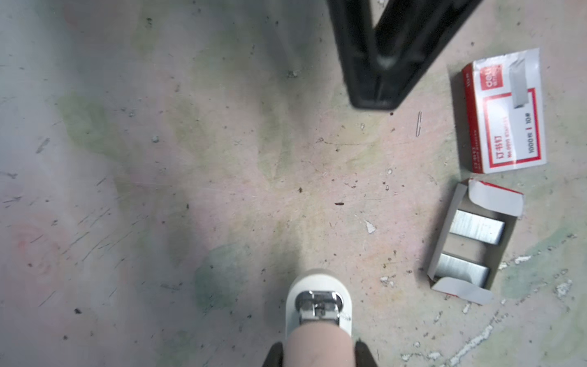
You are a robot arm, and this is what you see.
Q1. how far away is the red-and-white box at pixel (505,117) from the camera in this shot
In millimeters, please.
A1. about 126 mm

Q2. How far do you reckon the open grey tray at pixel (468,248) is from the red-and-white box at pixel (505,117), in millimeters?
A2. about 67 mm

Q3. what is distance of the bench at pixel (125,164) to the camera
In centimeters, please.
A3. about 17.7 cm

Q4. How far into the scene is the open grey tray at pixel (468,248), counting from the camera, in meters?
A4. about 0.146 m

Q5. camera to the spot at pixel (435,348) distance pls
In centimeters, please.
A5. about 15.4 cm

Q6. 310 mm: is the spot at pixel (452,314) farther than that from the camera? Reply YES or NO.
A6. NO

